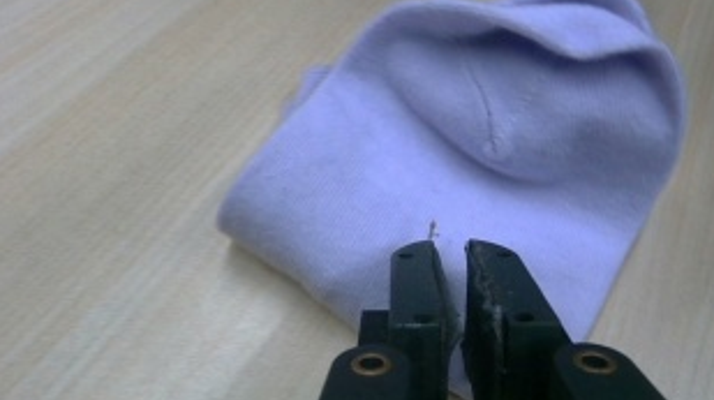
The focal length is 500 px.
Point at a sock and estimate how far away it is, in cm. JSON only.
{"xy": [488, 126], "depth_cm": 10.8}
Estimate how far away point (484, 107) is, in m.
0.107
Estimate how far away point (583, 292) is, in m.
0.113
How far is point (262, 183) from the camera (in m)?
0.098
